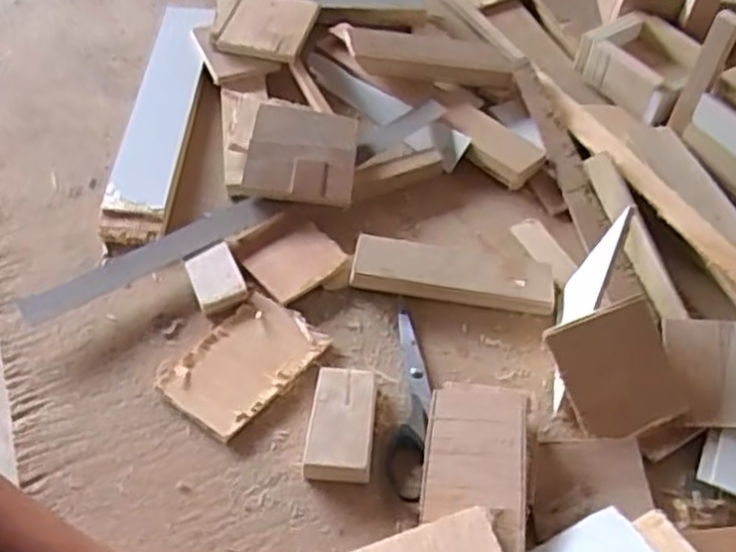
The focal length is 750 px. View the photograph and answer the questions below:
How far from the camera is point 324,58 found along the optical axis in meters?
0.661

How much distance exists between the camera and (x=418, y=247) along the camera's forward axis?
1.736ft

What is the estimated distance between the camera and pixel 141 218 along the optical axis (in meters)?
0.549

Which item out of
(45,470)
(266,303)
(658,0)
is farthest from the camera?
(658,0)

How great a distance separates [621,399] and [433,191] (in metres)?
0.224

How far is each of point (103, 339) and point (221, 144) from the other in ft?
0.619

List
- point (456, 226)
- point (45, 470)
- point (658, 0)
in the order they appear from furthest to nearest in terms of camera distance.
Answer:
1. point (658, 0)
2. point (456, 226)
3. point (45, 470)

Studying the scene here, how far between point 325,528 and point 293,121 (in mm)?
311

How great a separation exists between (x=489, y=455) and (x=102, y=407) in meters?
0.240

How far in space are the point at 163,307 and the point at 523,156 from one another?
0.293m

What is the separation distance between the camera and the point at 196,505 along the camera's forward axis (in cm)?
44.1

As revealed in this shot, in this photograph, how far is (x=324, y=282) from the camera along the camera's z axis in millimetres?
532

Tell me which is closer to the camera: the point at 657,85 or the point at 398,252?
the point at 398,252

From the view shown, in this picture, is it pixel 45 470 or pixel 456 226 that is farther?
pixel 456 226

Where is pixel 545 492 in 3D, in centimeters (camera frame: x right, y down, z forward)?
(10.5, 12.8, 43.7)

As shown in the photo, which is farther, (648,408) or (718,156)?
(718,156)

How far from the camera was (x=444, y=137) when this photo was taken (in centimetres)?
60.4

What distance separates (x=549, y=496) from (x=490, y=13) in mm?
498

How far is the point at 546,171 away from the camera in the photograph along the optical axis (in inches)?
23.86

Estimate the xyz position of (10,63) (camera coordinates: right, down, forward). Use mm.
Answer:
(-307, -184, 664)

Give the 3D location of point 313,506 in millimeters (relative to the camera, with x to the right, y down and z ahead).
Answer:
(-32, 135, 441)

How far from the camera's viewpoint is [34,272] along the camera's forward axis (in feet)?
1.763

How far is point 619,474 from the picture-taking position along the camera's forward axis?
0.438 metres
